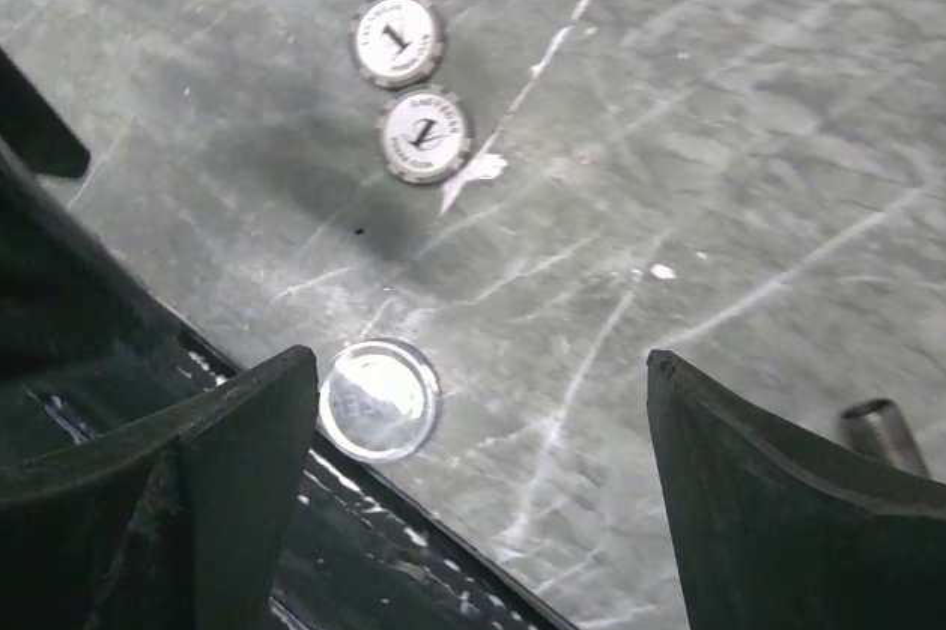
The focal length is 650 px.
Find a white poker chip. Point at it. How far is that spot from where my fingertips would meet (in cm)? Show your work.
Where the fingertips would meet: pixel (478, 363), depth ≈ 14.9 cm
White poker chip: pixel (396, 29), depth ≈ 26.1 cm
Forward = object depth − fingertip depth = 26.1 − 14.9 = 11.2 cm
Right of the fingertips ≈ -3.7 cm
Down from the fingertips ≈ -12.0 cm
Straight-line distance = √(forward² + right² + down²) = √(11.2² + (-3.7)² + (-12.0)²) = 16.8 cm
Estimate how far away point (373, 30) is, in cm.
26.3
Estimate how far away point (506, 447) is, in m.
0.26
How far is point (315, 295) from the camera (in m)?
0.27
